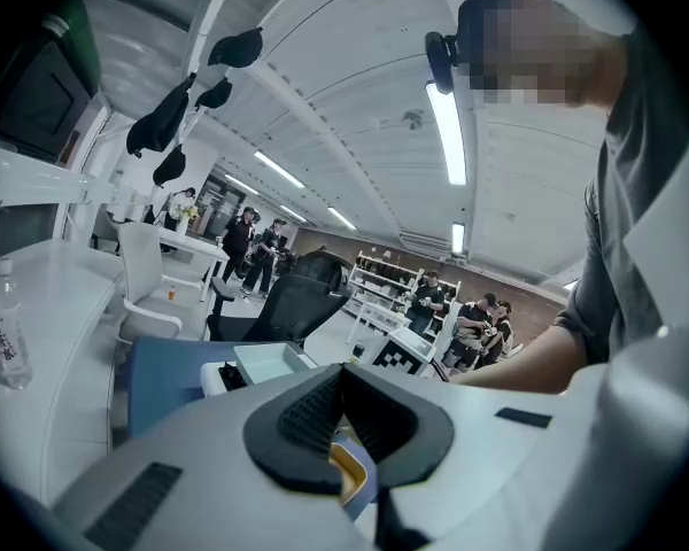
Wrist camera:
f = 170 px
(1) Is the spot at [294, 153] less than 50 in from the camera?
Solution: no
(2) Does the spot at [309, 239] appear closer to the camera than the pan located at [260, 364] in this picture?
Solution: no
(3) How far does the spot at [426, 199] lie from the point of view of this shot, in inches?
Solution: About 110.6 in from the camera.
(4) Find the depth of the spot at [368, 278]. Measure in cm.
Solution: That's 459.7 cm.
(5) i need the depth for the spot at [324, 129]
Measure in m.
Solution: It's 1.945 m away.
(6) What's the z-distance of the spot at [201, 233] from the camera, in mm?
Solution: Depth: 2903 mm.
